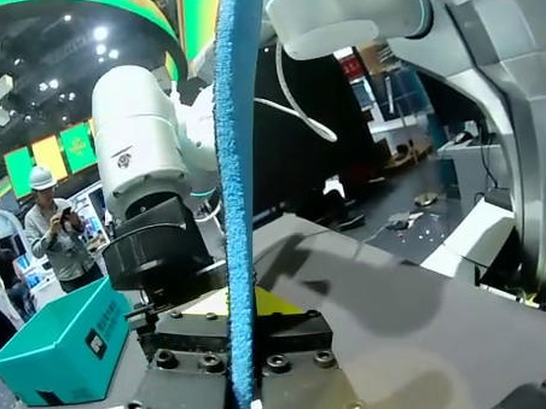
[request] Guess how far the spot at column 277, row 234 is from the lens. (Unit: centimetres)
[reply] approximately 84.4 cm
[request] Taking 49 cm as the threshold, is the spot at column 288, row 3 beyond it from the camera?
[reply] no
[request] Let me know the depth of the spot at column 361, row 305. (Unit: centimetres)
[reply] approximately 36.2 cm
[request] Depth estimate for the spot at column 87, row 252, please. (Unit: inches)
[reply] approximately 60.5 in
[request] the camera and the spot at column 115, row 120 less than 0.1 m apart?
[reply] no
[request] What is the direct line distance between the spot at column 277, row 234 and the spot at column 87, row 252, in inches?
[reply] approximately 62.6 in
